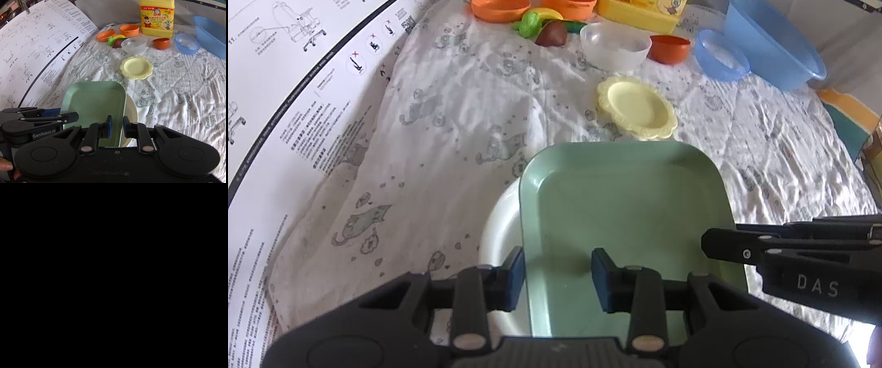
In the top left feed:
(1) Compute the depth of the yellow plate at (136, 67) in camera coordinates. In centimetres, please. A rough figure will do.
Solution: It's roughly 31 centimetres from the lens.
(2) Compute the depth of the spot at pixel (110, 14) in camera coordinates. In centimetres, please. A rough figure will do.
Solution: It's roughly 52 centimetres from the lens.
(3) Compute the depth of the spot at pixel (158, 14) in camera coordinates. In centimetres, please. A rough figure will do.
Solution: It's roughly 31 centimetres from the lens.
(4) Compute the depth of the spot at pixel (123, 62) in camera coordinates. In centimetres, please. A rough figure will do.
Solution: It's roughly 32 centimetres from the lens.
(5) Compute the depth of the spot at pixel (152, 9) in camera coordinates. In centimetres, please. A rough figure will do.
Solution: It's roughly 31 centimetres from the lens.
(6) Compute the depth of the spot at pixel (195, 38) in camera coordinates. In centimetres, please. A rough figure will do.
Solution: It's roughly 36 centimetres from the lens.
